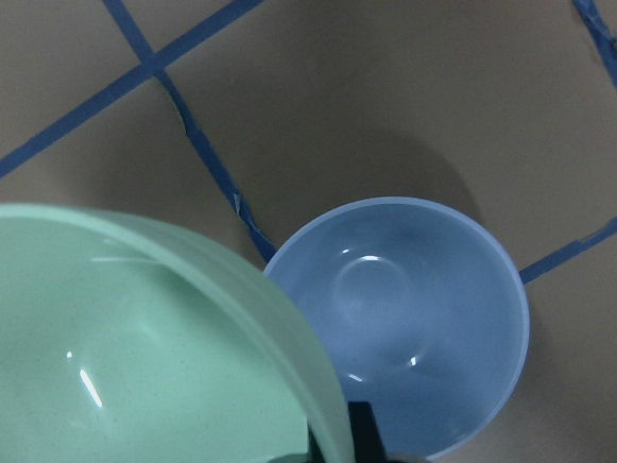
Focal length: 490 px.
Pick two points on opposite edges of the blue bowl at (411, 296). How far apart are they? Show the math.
Physical size: about 14.1 cm
Edge pixels: (347, 204), (489, 421)
Apparent size = sqrt((489 - 347)^2 + (421 - 204)^2) = 259 px
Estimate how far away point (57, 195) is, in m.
0.32
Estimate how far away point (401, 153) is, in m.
0.31
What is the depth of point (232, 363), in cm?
19.1
